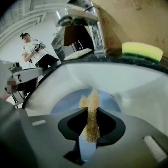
hey which is further back, the plate near (64, 104) or point (129, 70)
Format: JSON
Answer:
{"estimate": "plate near (64, 104)"}
What's the range from the camera to the sponge near (91, 112)? Measure in mm. Roughly is fine. Format: JSON
Answer:
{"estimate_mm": 95}
Looking at this photo, what's the depth of point (88, 126)? Measure in mm. Roughly is fine. Format: JSON
Answer:
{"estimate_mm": 92}
Point (65, 113) — depth? Measure in mm. Roughly is fine. Format: JSON
Answer:
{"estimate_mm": 74}
Give me the depth of point (92, 82). Measure in mm. Roughly is fine. Format: JSON
Answer:
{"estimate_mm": 215}
point (125, 74) further from lens than point (100, 74)
Format: JSON
Answer:
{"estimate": false}
Estimate how far from the lens point (117, 81) is. Measure in mm. Roughly is fine. Format: JSON
Answer:
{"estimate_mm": 122}
